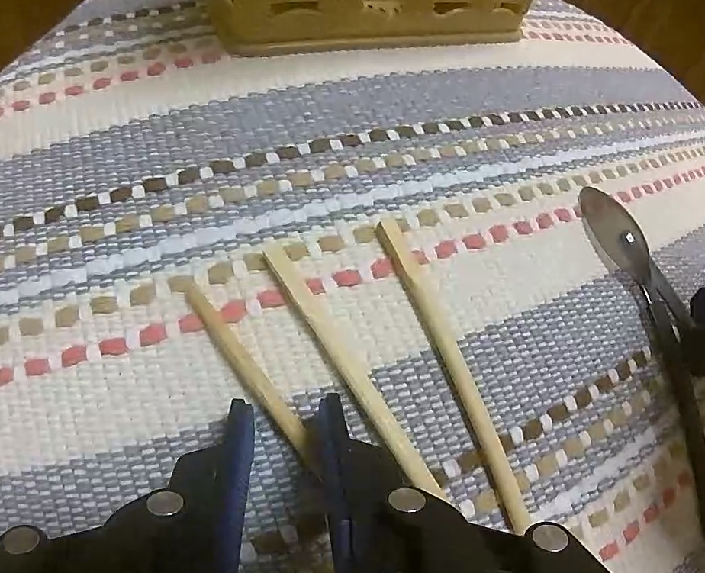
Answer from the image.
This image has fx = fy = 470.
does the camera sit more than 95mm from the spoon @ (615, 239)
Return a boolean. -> true
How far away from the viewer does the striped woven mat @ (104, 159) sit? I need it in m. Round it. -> approximately 0.16m
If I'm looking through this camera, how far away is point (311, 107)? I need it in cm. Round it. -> approximately 19cm
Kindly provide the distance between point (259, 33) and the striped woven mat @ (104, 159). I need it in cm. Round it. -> approximately 9cm
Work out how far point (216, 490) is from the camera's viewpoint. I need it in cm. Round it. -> approximately 8cm
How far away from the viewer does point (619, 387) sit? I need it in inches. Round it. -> approximately 6in
